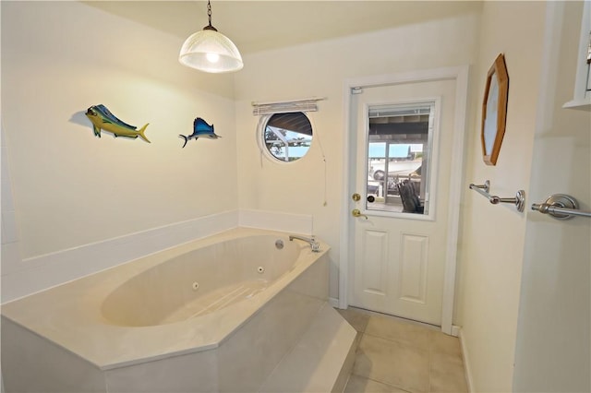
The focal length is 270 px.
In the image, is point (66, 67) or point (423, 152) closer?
point (66, 67)

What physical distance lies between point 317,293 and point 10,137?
6.58 ft

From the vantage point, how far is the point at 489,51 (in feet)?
5.03

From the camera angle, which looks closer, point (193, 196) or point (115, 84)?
point (115, 84)

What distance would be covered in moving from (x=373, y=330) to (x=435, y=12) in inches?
94.1

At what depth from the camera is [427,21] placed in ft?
6.50

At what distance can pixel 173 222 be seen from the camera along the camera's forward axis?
7.29 ft

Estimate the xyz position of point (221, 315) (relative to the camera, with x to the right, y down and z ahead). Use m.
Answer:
(-0.34, 0.55, 1.26)

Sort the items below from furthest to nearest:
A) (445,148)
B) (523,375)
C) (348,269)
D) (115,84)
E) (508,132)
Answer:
(348,269)
(445,148)
(115,84)
(508,132)
(523,375)

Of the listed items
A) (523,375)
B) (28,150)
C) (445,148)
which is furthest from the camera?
(445,148)

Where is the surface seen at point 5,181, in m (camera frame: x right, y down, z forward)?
(-1.41, -0.07, 1.32)

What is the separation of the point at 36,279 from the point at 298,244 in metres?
1.70

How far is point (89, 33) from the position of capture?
1.61 metres

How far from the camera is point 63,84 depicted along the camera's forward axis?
151cm

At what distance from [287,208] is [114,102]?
1.59 m

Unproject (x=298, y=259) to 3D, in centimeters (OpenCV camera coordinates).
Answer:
(3, 49, 211)

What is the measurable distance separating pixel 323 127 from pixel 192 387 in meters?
2.02

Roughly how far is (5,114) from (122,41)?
2.69 feet

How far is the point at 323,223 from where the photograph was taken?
2.51 m

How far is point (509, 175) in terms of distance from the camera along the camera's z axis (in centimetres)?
104

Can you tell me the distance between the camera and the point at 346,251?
2.44 metres

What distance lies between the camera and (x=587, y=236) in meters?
0.69
